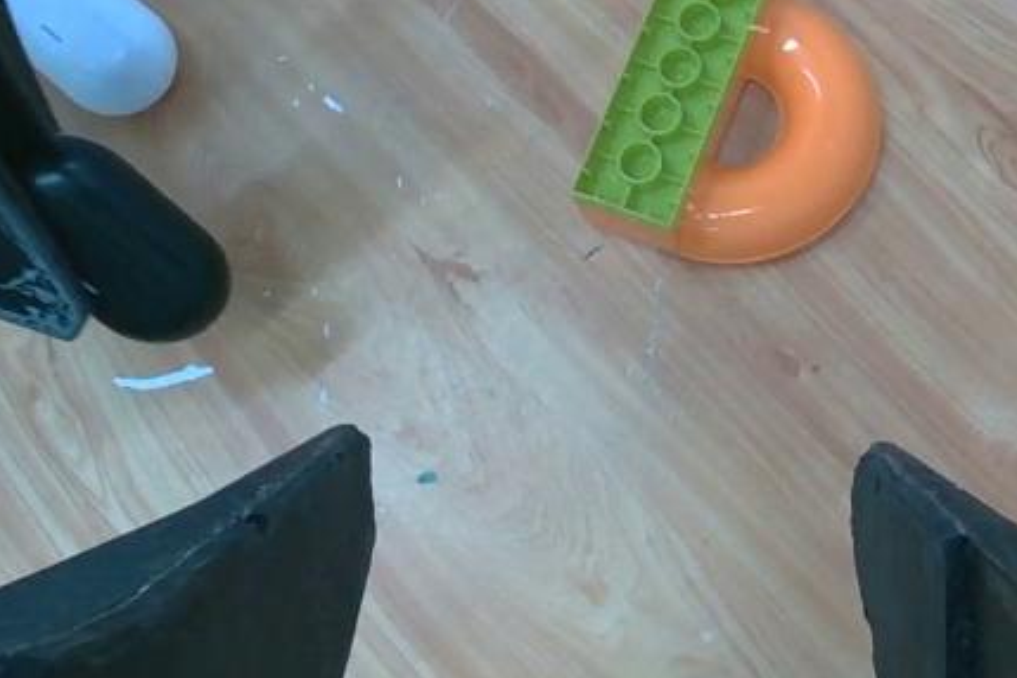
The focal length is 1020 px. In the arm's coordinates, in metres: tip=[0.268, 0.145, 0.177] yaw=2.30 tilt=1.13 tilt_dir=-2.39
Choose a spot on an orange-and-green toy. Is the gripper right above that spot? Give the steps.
Orange-and-green toy: at (726, 32)
Spot straight below the gripper: (665, 526)
Offset right in the picture ≈ 0.022 m
Offset up in the picture ≈ 0.144 m
Picture right, in the arm's axes = (cos(yaw), sin(yaw)) = (cos(2.30), sin(2.30)) = (-0.666, 0.746)
Picture up, in the arm's axes = (-sin(yaw), cos(yaw)) = (-0.746, -0.666)
Move = offset right × picture right + offset up × picture up = 0.022 × (-0.666, 0.746) + 0.144 × (-0.746, -0.666) = (-0.122, -0.079) m
New position = tip + move = (0.268, 0.145) + (-0.122, -0.079) = (0.146, 0.066) m
Length of the move = √((-0.122)² + (-0.079)²) = 0.145 m
Lined up (within 0.02 m)? 0.145 ≥ 0.02, so no
